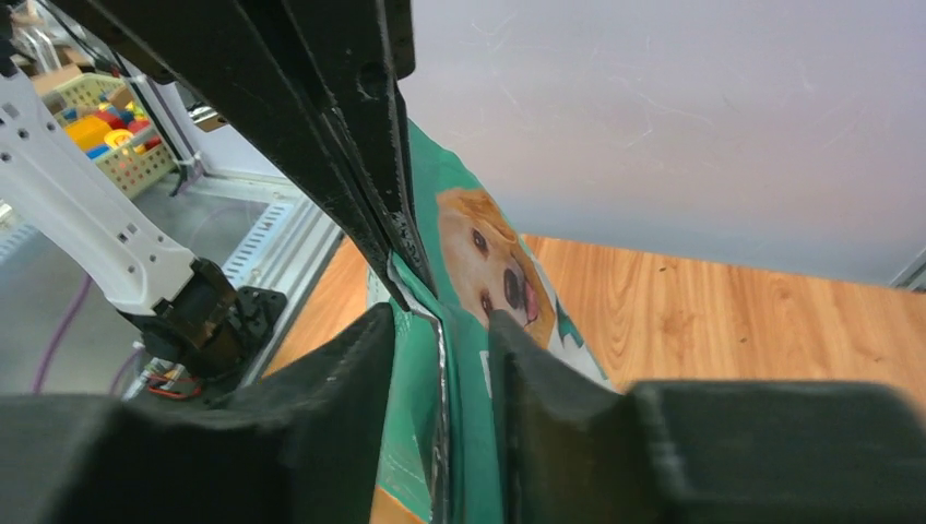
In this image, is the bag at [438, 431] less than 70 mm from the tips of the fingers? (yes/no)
Yes.
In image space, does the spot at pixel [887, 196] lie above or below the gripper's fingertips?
Above.
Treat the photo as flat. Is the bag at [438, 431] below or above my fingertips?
Below.
